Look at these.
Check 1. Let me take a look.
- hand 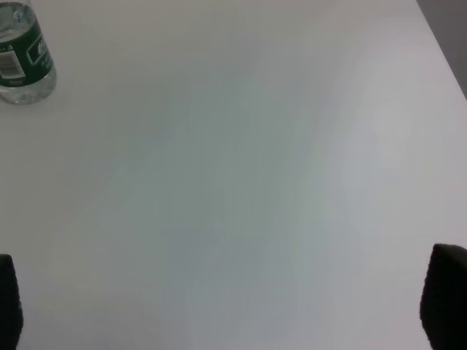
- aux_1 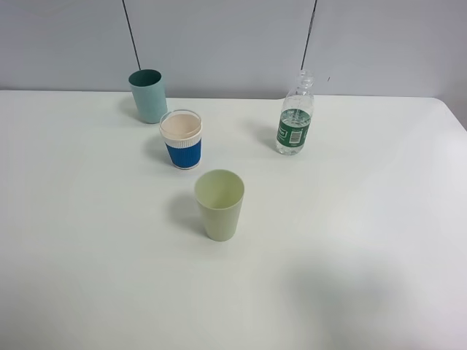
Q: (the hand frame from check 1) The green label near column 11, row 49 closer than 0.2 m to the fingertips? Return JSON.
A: {"value": false}
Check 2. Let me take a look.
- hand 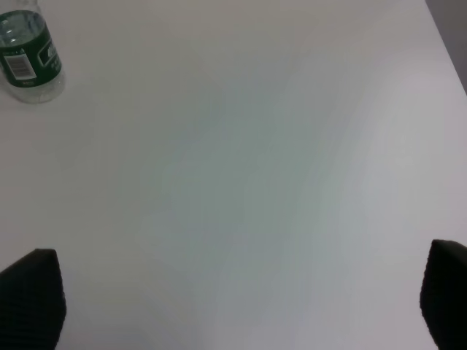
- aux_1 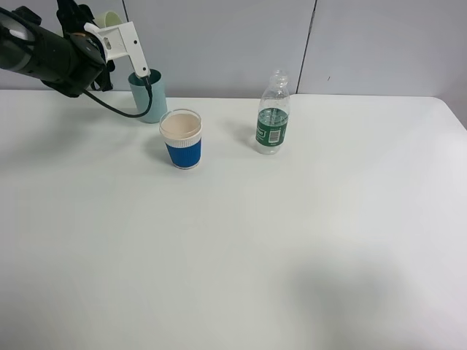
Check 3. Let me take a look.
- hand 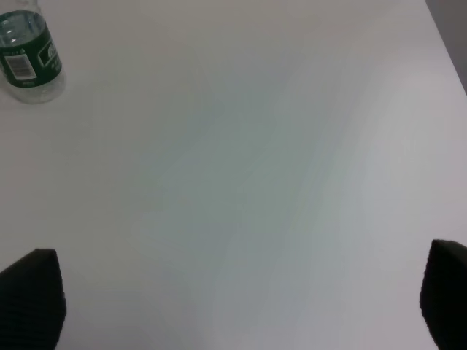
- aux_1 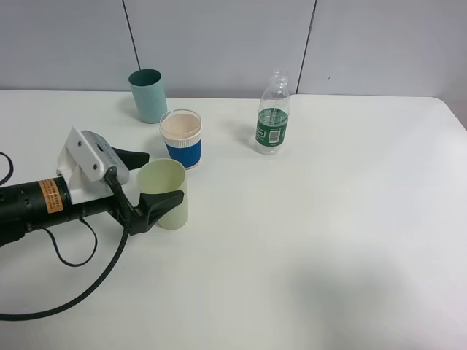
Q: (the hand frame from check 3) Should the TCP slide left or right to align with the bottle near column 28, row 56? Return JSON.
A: {"value": "left"}
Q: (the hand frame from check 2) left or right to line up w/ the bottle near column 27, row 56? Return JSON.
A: {"value": "left"}
